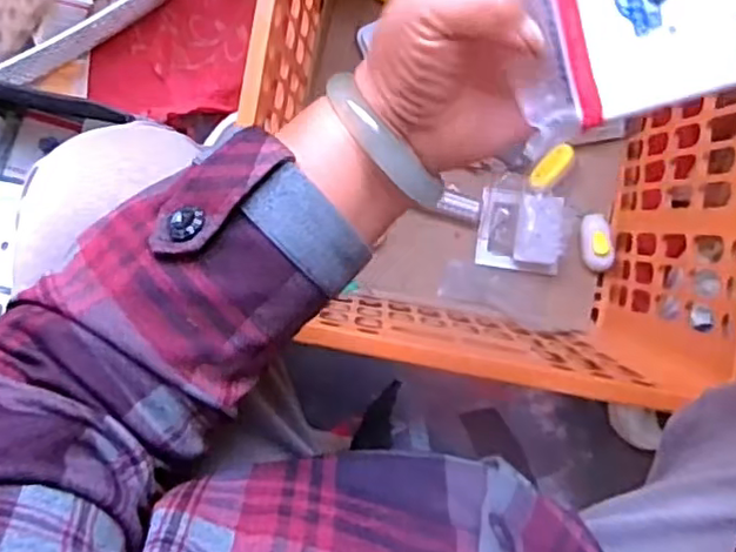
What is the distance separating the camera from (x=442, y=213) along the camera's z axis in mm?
801

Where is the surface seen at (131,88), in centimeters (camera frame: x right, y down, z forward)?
(-28.6, -22.8, 79.9)

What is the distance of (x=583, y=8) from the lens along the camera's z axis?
0.269m

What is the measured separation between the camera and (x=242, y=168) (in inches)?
11.54

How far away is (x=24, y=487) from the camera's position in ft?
0.806

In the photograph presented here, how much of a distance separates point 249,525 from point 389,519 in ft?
0.194

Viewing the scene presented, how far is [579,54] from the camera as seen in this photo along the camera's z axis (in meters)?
0.275

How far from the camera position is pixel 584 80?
0.279 metres

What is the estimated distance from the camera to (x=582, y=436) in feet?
2.739

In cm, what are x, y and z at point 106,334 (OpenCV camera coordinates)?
(-11.1, 2.3, 29.4)

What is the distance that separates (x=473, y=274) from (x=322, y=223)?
1.681ft

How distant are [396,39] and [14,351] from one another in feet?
0.664

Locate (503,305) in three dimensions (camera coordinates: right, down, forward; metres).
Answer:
(0.142, 0.025, 0.790)

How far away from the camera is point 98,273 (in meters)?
0.300

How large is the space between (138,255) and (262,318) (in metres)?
0.061

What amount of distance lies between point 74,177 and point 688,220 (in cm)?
51.9

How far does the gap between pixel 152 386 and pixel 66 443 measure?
0.044m

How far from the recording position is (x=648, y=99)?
11.10 inches
